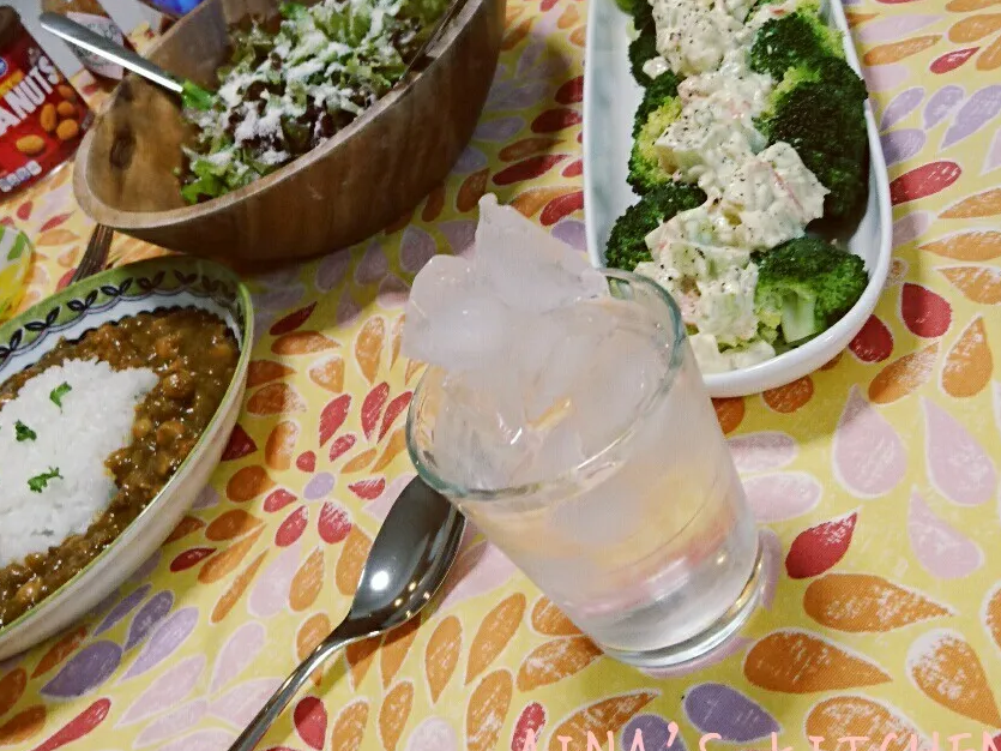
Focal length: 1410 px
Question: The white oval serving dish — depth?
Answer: Approximately 0.637m.

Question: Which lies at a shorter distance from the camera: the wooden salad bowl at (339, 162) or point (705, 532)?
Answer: Point (705, 532).

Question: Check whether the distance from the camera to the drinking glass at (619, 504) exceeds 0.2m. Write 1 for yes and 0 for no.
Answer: 1

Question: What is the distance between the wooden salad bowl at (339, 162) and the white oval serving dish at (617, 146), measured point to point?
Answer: Approximately 0.126m.

